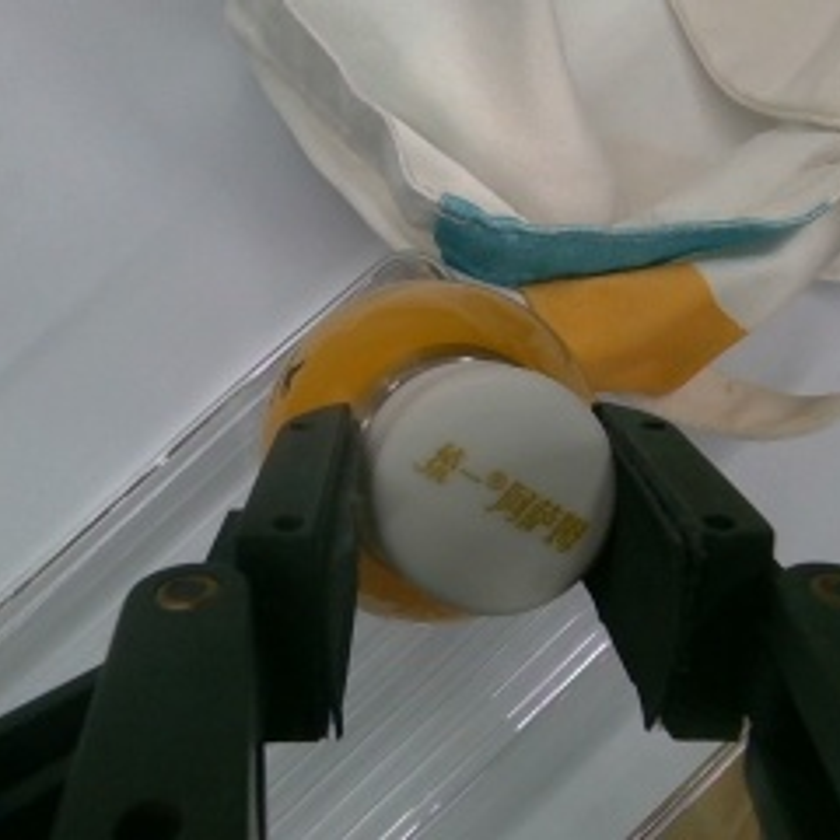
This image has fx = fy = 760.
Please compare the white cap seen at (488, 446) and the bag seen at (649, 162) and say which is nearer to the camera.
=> white cap
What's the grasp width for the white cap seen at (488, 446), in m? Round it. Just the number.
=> 0.03
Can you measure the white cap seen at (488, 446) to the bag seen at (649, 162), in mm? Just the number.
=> 207
